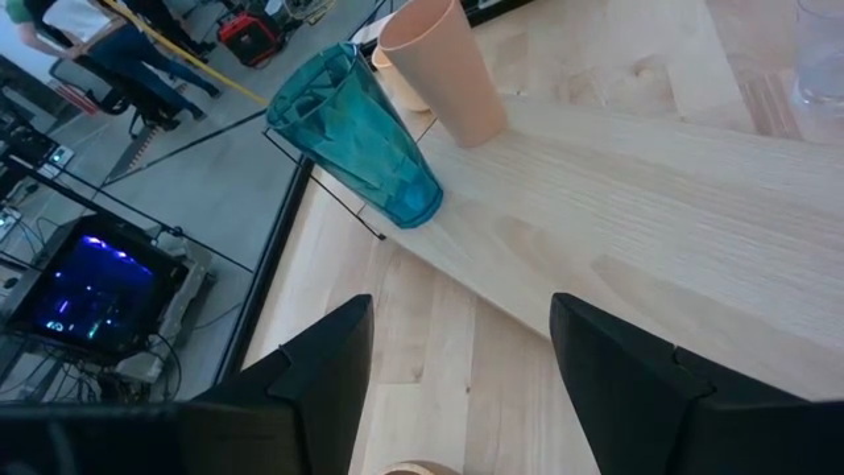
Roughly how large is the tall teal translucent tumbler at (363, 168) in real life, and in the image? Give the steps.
Physical size ≈ 15.7 cm
Edge pixels: (302, 66), (397, 225)
Size in the image = √((397 − 302)² + (225 − 66)²) = 185 px
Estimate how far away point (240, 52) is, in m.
3.791
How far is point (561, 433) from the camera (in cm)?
28.9
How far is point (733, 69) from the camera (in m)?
0.374
